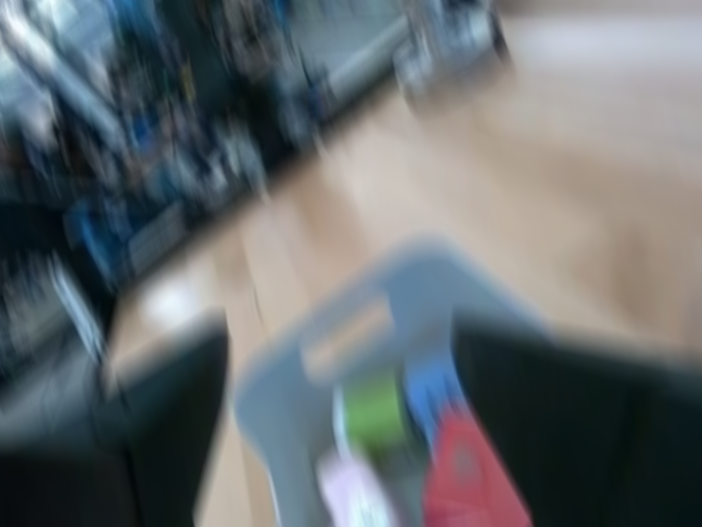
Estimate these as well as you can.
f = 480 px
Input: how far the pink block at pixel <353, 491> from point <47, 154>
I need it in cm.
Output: 225.7
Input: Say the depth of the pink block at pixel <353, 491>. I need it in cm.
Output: 20.9
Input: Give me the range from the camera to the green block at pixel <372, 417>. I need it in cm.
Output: 24.5
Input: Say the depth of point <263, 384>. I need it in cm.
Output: 25.0
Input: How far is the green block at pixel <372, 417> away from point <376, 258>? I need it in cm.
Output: 18.6
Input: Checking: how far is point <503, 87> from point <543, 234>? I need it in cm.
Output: 24.1
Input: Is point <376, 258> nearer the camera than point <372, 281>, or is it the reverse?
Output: point <372, 281>
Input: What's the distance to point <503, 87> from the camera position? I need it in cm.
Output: 50.0
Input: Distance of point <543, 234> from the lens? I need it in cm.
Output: 32.5
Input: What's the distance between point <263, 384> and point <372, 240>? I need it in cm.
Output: 21.3
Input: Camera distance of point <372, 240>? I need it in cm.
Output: 43.5
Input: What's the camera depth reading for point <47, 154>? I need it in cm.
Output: 194.0
